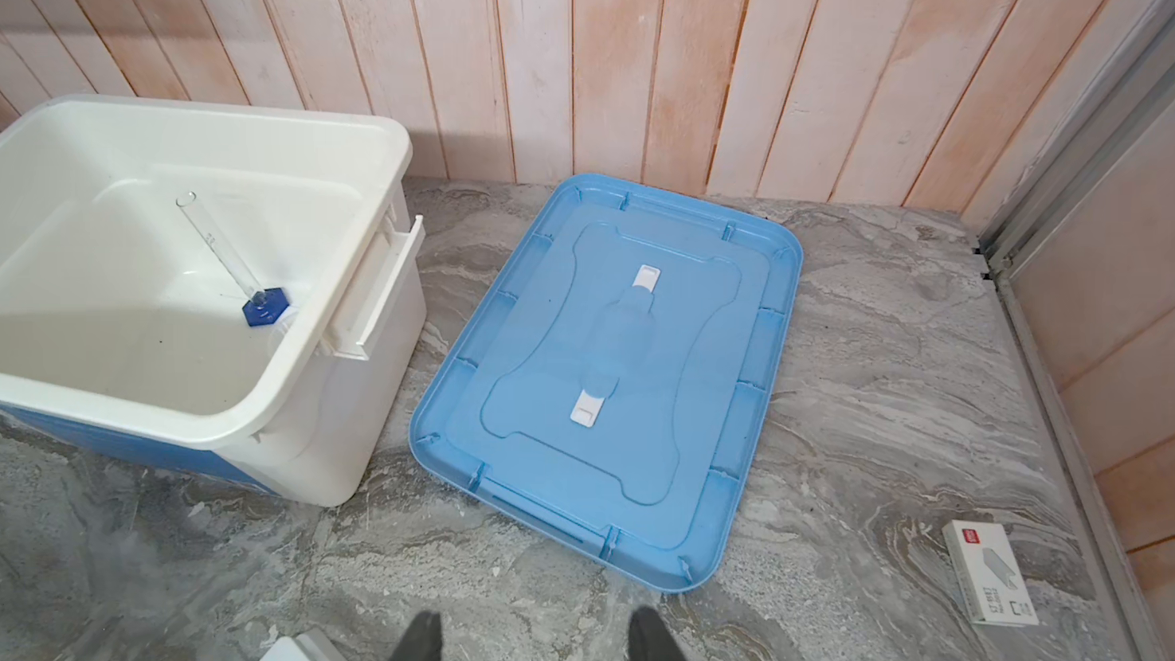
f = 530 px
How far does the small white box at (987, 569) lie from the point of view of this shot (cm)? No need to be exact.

The depth of the small white box at (987, 569) is 33 centimetres.

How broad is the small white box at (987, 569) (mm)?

In reality, the small white box at (987, 569) is 37 millimetres wide.

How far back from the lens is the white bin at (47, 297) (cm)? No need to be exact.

In camera coordinates, the white bin at (47, 297) has a depth of 43 centimetres.

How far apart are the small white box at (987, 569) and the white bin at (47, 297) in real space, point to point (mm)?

The straight-line distance between the small white box at (987, 569) and the white bin at (47, 297) is 703 millimetres.

